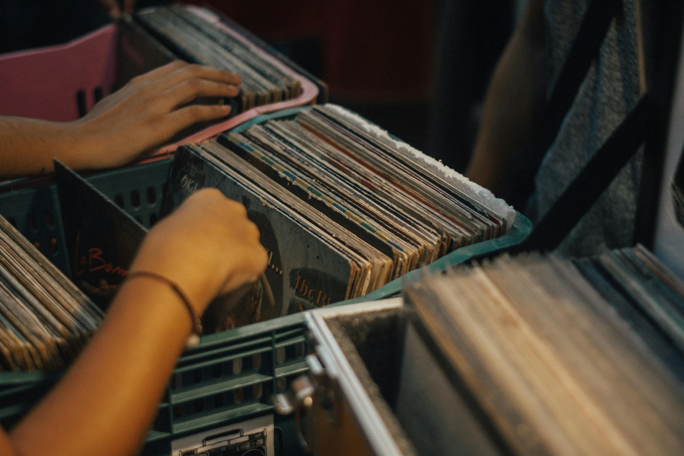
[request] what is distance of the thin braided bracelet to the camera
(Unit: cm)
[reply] About 61.4cm
